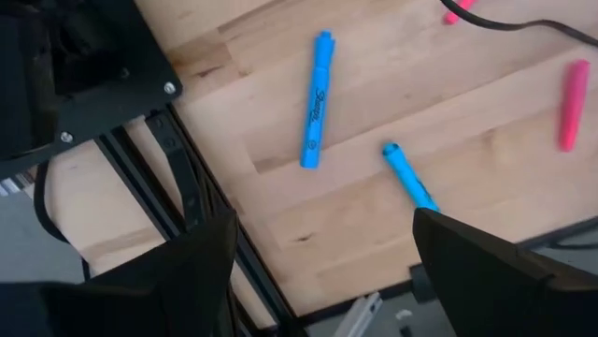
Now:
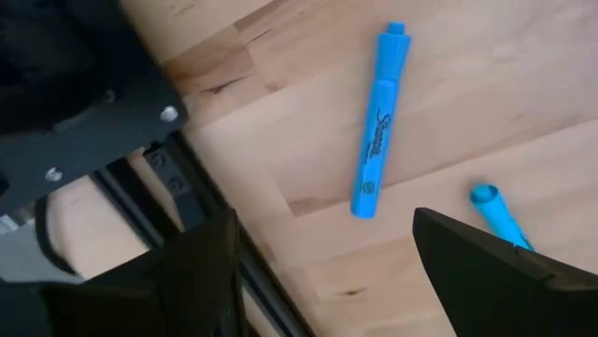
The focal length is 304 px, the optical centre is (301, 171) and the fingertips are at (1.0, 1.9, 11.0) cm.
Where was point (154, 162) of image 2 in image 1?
[154, 125]
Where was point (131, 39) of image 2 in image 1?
[146, 32]
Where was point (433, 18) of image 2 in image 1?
[349, 31]
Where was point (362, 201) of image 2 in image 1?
[308, 155]
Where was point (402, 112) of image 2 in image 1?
[332, 93]
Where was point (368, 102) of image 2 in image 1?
[310, 83]
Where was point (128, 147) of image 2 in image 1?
[133, 113]
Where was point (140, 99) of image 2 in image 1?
[147, 77]
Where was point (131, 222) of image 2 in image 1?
[127, 181]
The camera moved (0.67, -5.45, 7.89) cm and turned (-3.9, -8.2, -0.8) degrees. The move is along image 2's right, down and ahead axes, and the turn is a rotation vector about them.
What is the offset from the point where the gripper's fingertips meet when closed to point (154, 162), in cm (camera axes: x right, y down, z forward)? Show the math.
Same point in image 1: (154, 125)
Lens distortion: small
With the camera's turn undone = (154, 125) rotated by (3.9, 8.2, 0.8) degrees = (204, 105)
Disparity in y = 105 − 162 = -57 px
Pixels from centre = 105 − 171 = -66 px
Depth = (focal length × move down − pixels from centre × move ahead) ÷ disparity = (304 × (-5.45) − (-66) × 7.89) ÷ (-57) = (-1656.8 − (-520.74)) ÷ (-57) = -1136.06 ÷ (-57) = 19.9 cm
Right of the camera = (x − centre x) × depth ÷ focal length = (154 − 301) × 19.9 ÷ 304 = -9.6 cm
Down from the camera = (y − centre y) × depth ÷ focal length = (162 − 171) × 19.9 ÷ 304 = -0.6 cm
From the fingertips = (right, down, depth) − fingertips = (-9.6, -0.6, 19.9) − (1.0, 1.9, 11.0) = (-10.6, -2.5, 8.9) cm
Between the fingers? no
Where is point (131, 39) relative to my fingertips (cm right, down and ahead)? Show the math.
Same point in image 1: (146, 32)
Lens distortion: small
With the camera's turn undone = (146, 32) rotated by (3.9, 8.2, 0.8) degrees = (195, 14)
Disparity in x = 195 − 131 = 64 px
Pixels from centre = 195 − 301 = -106 px
Depth = (focal length × move right − pixels from centre × move ahead) ÷ disparity = (304 × 0.67 − (-106) × 7.89) ÷ 64 = (203.68 − (-836.34)) ÷ 64 = 1040.02 ÷ 64 = 16.3 cm
Right of the camera ≈ -9.3 cm
Down from the camera ≈ -7.1 cm
From the fingertips = (right, down, depth) − fingertips = (-9.3, -7.1, 16.3) − (1.0, 1.9, 11.0) = (-10.3, -9.0, 5.3) cm
Between the fingers? no
